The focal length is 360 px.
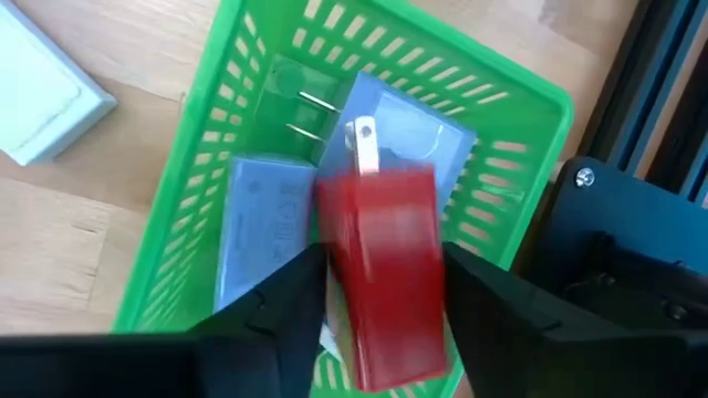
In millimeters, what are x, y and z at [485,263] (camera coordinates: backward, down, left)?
(-88, 16, -33)

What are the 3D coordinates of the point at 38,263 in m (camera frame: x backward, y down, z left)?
(-0.140, 0.026, 0.124)

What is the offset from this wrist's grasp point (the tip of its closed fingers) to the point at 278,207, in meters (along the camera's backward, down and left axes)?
(-0.002, -0.016, 0.033)

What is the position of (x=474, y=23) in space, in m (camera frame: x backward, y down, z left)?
(-0.165, -0.081, -0.056)

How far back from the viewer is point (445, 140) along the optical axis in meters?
0.14

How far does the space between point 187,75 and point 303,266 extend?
0.327ft

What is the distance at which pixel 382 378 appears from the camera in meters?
0.10

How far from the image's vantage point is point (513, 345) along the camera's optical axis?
0.07m

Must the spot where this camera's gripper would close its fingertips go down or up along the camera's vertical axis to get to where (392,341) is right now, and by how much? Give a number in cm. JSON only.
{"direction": "down", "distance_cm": 1.9}

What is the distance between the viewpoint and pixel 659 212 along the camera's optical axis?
0.18m

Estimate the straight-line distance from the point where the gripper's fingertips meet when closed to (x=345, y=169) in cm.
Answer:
3.7

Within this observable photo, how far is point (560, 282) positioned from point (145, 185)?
194 mm

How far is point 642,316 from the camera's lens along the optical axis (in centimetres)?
13.7

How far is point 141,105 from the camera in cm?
13.8

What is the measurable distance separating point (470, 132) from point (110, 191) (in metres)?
0.14

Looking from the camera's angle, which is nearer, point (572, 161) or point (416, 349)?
point (416, 349)

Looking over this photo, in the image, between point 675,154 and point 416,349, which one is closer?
point 416,349

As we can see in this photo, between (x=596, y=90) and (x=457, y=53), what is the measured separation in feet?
0.41

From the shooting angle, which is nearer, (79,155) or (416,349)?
(416,349)

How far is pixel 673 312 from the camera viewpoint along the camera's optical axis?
0.430 feet

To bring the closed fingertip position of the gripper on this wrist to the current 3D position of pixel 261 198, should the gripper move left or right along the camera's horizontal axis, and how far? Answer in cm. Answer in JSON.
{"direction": "left", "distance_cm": 3.8}

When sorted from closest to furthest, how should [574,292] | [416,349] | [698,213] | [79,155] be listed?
1. [416,349]
2. [79,155]
3. [574,292]
4. [698,213]

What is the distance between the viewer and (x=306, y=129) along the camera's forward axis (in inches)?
5.90

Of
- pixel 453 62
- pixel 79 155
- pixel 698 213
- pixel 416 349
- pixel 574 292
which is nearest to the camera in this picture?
pixel 416 349

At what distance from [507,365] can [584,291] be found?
119 millimetres

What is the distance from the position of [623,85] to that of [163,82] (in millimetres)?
215

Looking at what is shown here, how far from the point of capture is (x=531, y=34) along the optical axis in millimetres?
174
